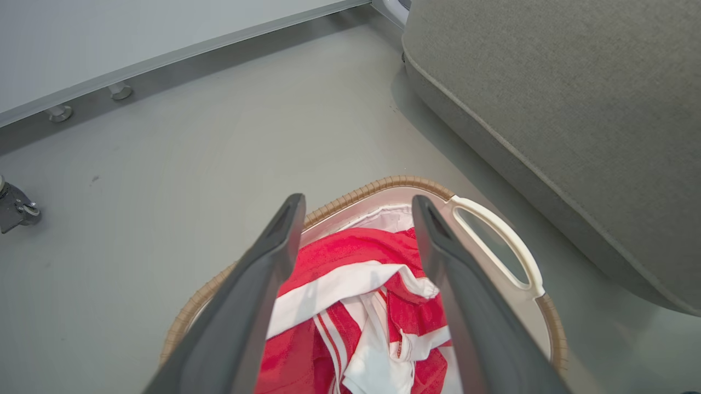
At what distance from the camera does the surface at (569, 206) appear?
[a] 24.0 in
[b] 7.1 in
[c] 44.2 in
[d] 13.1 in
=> d
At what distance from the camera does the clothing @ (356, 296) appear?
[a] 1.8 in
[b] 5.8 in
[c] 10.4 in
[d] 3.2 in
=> c
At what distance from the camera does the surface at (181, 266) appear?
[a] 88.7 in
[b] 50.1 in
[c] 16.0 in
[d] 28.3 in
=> c
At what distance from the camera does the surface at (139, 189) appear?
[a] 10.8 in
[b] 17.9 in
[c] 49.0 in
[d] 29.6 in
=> b
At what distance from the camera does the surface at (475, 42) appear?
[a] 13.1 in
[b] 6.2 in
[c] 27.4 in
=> a
